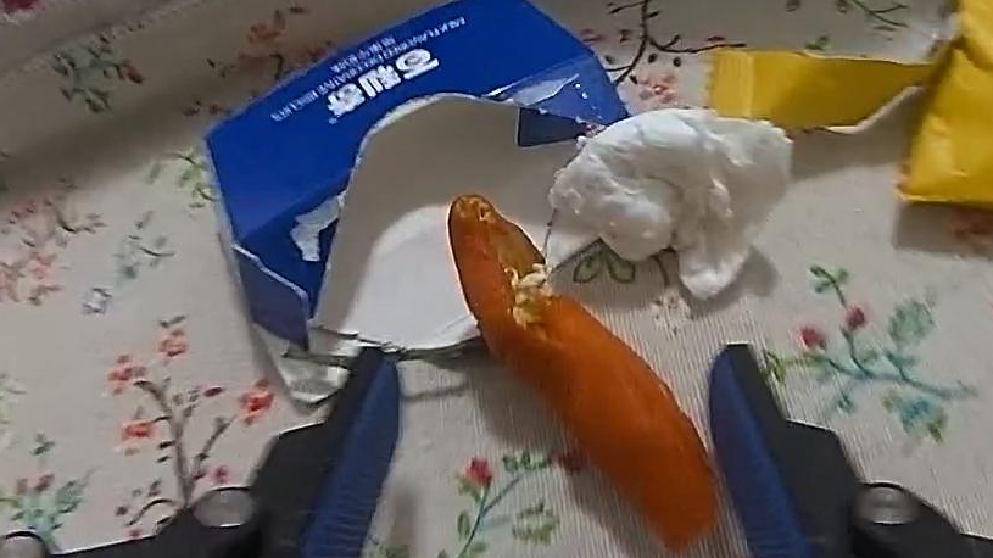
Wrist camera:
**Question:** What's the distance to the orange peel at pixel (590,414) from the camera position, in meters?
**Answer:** about 0.123 meters

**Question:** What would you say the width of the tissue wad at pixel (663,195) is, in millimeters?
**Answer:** about 40 millimeters

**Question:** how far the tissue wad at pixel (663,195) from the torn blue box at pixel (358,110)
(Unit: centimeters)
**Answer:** about 7.1 centimeters

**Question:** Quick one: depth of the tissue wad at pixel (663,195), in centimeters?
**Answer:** about 14.7 centimeters

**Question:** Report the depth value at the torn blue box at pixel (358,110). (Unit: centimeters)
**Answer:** about 16.6 centimeters

